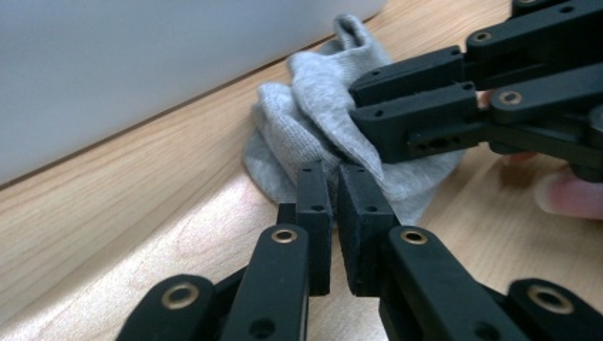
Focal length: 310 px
Prompt: From this vantage point, how far off is the surface at (558, 240) in inches? Round it.
Response: 5 inches

Prompt: How distant is the surface at (246, 321) from the surface at (508, 218) in inches? Round it.
Response: 5 inches

Prompt: Depth estimate for the surface at (508, 218), please. In inches, please. Round it.
Response: 5 inches

Prompt: the depth at the surface at (77, 280) in inches? Round it.
Response: 4 inches

